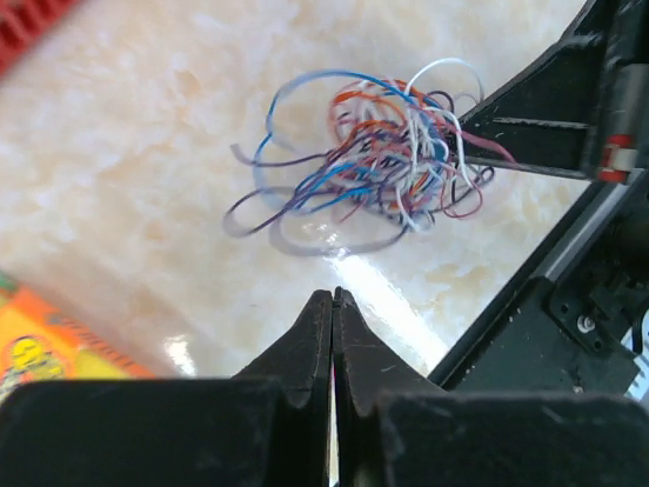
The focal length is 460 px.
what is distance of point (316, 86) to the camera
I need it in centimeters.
35.6 centimeters.
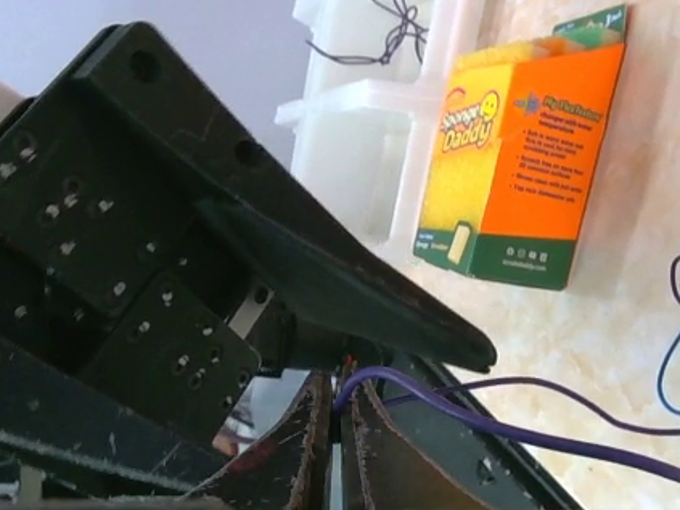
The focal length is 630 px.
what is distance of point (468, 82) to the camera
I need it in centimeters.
36.2 centimeters.
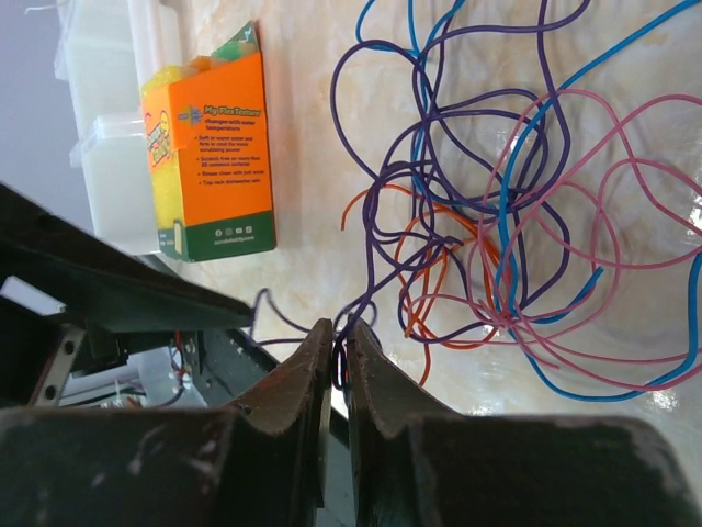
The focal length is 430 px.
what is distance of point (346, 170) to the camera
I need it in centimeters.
24.5 centimeters.
